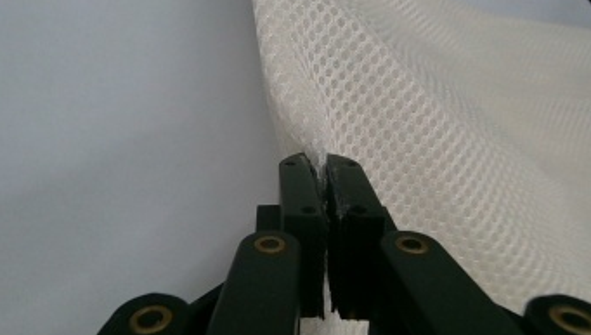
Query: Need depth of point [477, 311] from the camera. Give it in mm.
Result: Around 56 mm
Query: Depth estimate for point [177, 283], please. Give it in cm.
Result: Around 13.0 cm
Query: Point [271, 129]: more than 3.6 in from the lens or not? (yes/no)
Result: Yes
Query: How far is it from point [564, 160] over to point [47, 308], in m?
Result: Around 0.289 m
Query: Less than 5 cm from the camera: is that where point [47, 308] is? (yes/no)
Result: No
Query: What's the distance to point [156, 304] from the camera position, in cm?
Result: Around 6.0 cm
